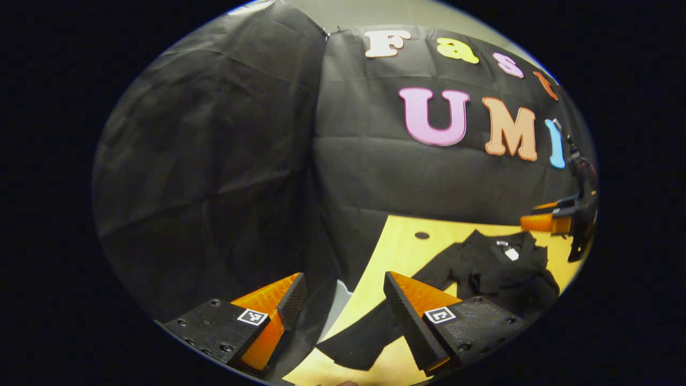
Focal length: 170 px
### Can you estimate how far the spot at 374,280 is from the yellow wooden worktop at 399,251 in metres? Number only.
0.127

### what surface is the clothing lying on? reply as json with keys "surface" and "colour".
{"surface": "wooden table", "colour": "yellow"}

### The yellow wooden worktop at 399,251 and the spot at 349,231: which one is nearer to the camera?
yellow wooden worktop at 399,251

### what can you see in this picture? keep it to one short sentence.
a black garment on a table, black and orange gripper jaws, another gripper at the right, and colourful letters on a black cloth backdrop.

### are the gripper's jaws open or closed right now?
the gripper is open, with a clear gap between its two jaws.

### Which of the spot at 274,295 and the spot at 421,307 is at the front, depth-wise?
spot at 421,307

